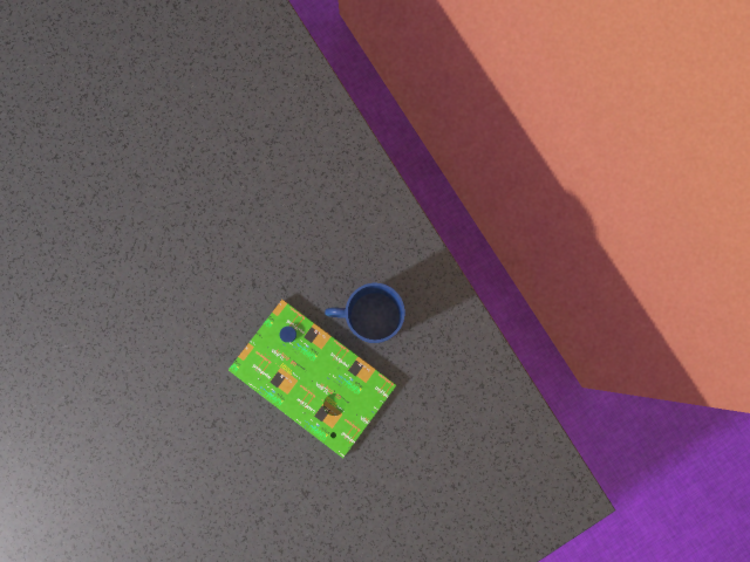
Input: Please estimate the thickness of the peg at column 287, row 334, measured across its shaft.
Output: approximately 2 cm
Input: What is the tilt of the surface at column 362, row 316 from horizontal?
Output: approximately 0°
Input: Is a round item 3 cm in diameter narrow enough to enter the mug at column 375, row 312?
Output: yes
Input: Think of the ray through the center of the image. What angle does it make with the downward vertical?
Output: approximately 7°
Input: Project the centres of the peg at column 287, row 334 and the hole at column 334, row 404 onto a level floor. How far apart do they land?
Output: approximately 11 cm
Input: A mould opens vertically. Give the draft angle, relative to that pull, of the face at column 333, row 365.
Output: approximately 90°
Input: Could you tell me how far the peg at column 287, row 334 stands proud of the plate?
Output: approximately 1 cm
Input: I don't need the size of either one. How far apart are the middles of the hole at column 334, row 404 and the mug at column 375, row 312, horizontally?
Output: approximately 13 cm
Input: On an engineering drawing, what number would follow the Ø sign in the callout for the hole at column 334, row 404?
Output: approximately 3 cm
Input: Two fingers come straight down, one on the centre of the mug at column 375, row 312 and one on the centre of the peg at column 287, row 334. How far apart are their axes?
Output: approximately 12 cm
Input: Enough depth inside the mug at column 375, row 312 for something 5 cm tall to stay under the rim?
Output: yes
